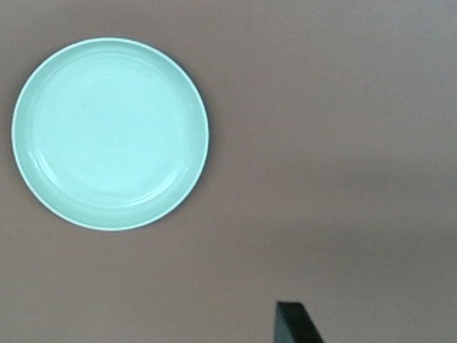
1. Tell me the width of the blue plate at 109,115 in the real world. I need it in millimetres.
Looks like 198 mm.
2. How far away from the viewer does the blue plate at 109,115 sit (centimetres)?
Approximately 57.0 cm.
